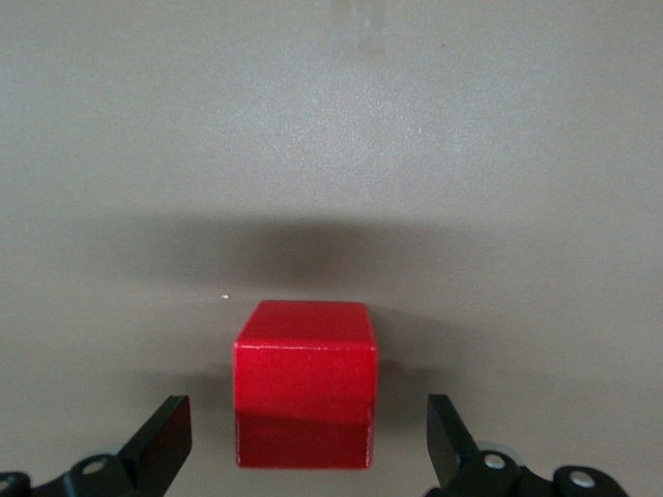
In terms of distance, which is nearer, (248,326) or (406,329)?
(248,326)

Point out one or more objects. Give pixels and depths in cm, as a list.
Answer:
- red block (304, 383): 13.7 cm

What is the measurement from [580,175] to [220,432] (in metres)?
0.203

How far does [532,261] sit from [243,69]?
15.0 cm

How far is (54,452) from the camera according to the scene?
19.4 centimetres

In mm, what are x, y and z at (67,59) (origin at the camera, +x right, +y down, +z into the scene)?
(-109, -79, 163)

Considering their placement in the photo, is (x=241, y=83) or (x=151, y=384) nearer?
(x=241, y=83)

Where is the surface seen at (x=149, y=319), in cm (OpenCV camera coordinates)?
(-8.5, 3.0, 18.3)

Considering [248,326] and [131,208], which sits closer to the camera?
[248,326]

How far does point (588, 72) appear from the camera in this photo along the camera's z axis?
16.5 cm

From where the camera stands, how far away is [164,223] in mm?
175

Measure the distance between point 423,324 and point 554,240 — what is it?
0.069 meters

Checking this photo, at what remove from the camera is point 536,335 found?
7.29 inches

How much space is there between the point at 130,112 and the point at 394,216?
0.120 m

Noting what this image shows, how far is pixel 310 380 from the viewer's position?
0.450ft

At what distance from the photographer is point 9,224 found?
0.174 metres

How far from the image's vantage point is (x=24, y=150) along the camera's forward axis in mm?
169

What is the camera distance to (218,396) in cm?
18.9
